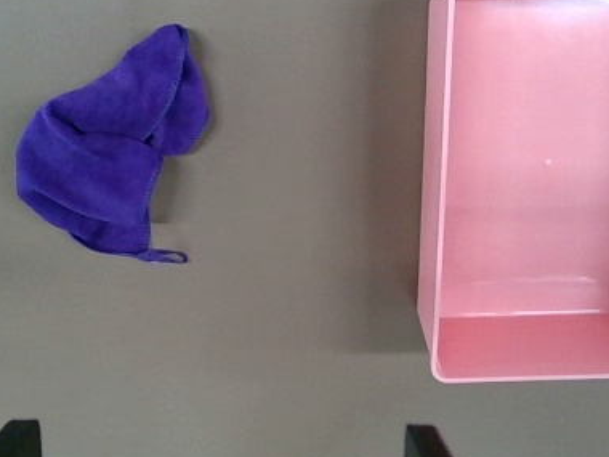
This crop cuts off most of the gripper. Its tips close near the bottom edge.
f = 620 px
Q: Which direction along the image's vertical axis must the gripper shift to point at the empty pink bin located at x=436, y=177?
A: up
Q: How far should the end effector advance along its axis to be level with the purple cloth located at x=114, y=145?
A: 14.3 inches
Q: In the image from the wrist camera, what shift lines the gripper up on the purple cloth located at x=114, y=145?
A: 4.5 inches to the left, then 2.9 inches up
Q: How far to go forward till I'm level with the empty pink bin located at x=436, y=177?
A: 13.0 inches
